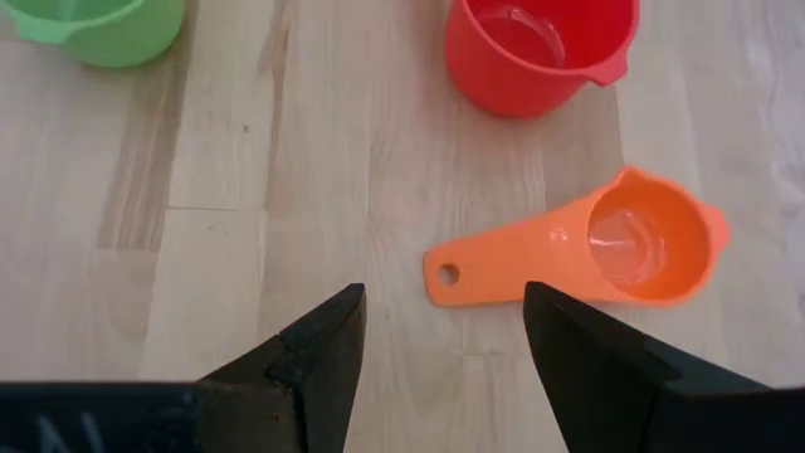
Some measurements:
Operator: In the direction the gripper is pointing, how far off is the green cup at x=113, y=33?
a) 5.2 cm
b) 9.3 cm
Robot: b) 9.3 cm
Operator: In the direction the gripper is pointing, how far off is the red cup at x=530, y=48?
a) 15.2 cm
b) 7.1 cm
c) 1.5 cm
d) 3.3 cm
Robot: a) 15.2 cm
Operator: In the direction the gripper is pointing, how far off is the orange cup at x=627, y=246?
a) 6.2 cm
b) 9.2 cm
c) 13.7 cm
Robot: b) 9.2 cm
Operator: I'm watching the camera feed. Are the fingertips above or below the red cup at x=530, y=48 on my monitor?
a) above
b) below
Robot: b) below
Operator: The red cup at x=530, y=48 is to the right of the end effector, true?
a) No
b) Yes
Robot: b) Yes
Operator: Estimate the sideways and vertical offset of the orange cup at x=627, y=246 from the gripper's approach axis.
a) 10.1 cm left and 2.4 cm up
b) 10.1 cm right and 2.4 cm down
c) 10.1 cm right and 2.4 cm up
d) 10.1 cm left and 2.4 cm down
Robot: b) 10.1 cm right and 2.4 cm down
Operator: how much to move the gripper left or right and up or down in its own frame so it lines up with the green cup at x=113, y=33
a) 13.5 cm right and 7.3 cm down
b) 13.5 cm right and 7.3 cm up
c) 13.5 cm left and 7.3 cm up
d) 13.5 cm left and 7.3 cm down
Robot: c) 13.5 cm left and 7.3 cm up
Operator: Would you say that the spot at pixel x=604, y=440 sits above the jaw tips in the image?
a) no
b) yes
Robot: a) no
